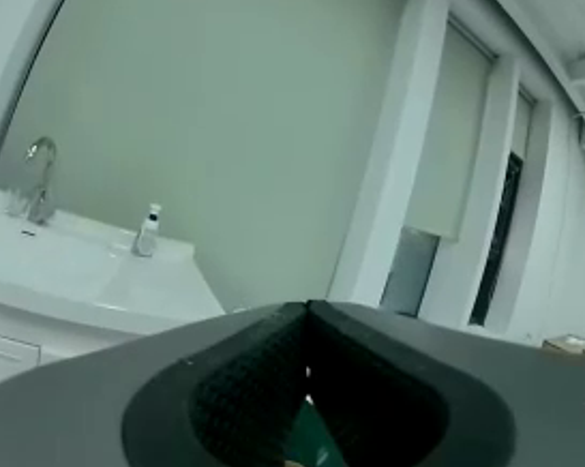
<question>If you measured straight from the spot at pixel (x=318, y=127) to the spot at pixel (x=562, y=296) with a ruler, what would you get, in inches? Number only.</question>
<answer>133.5</answer>
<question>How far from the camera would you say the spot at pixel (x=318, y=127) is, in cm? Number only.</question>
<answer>139.5</answer>
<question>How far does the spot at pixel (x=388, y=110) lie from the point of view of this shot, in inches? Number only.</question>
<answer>59.1</answer>
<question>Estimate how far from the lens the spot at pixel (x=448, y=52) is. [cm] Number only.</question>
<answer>171.0</answer>
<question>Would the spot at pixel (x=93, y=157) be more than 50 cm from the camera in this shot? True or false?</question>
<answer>True.</answer>
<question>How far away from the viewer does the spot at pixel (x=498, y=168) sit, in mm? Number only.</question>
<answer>1882</answer>
